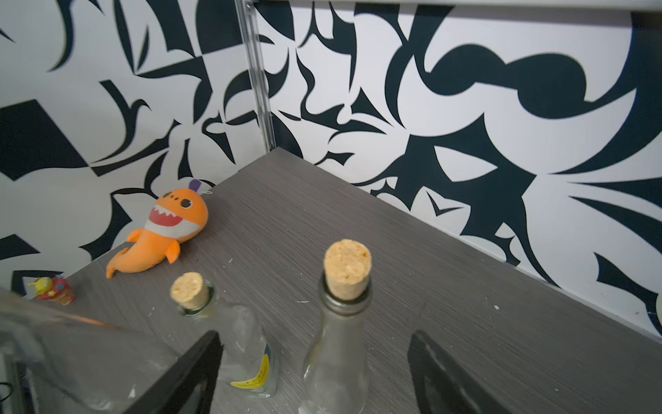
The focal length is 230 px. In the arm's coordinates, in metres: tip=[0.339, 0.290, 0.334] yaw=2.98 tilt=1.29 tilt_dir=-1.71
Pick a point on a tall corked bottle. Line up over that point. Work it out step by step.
Tall corked bottle: pixel (345, 347)
Spot straight below the gripper: below the image
Error right in the image ~ 0.011 m
Error up in the image ~ 0.011 m
Image right, in the arm's axes = (cos(yaw), sin(yaw)) = (cos(2.98), sin(2.98)) = (-0.987, 0.161)
Image up, in the arm's axes = (-sin(yaw), cos(yaw)) = (-0.161, -0.987)
Move = error right * image right + error up * image up = 0.011 * (-0.987, 0.161) + 0.011 * (-0.161, -0.987) = (-0.013, -0.009) m
Target = tip + move = (0.339, 0.290) + (-0.013, -0.009) = (0.326, 0.281) m
Distance to move = sqrt((-0.013)**2 + (-0.009)**2) = 0.016 m
Already lined up (within 0.02 m)? 0.016 < 0.02, so yes
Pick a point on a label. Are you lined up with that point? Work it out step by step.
Label: pixel (256, 383)
Spot straight below the gripper: below the image
Error right in the image ~ -0.087 m
Error up in the image ~ 0.034 m
Image right, in the arm's axes = (cos(yaw), sin(yaw)) = (cos(2.98), sin(2.98)) = (-0.987, 0.161)
Image up, in the arm's axes = (-sin(yaw), cos(yaw)) = (-0.161, -0.987)
Move = error right * image right + error up * image up = -0.087 * (-0.987, 0.161) + 0.034 * (-0.161, -0.987) = (0.080, -0.048) m
Target = tip + move = (0.339, 0.290) + (0.080, -0.048) = (0.419, 0.242) m
Distance to move = sqrt(0.080**2 + (-0.048)**2) = 0.093 m
Lined up (within 0.02 m)? 0.093 >= 0.02, so no
